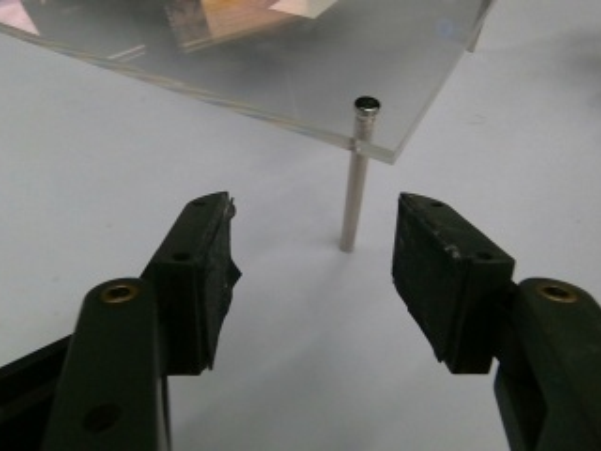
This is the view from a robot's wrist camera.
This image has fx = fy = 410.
> How far into the scene is the thin metal standoff leg at (357, 173), counting from the camera in inches? Return JSON.
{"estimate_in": 5.6}
